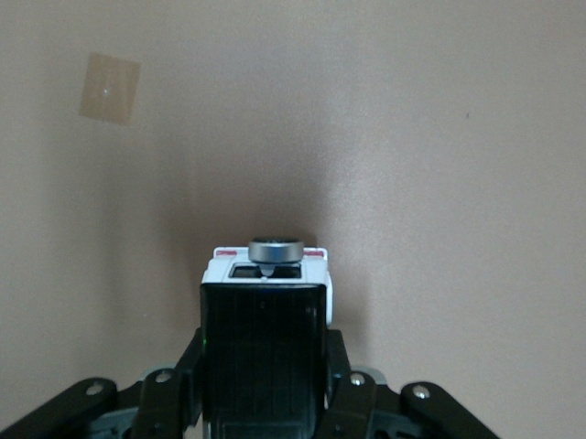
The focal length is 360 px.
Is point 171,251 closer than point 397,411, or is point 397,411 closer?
point 397,411

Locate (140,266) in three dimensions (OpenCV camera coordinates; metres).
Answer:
(-0.073, 0.022, 0.167)

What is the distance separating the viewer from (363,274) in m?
0.173

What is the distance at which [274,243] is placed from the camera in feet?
0.445

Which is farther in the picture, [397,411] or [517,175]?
[517,175]

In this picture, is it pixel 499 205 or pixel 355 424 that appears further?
pixel 499 205

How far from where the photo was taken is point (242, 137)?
0.541ft

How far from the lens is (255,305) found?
0.407 ft

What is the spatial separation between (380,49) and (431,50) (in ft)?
0.081

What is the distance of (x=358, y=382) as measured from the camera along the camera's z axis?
4.45 inches

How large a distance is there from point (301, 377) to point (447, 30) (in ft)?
0.549

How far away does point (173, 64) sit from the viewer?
16.1cm

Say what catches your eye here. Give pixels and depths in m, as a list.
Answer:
- black rectangular roof (265, 329): 0.125 m

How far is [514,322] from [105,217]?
0.682ft

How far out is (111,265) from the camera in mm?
166

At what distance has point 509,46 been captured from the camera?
169 mm

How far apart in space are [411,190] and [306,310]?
0.276 feet

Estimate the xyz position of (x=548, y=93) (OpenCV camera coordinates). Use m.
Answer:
(0.124, -0.062, 0.172)
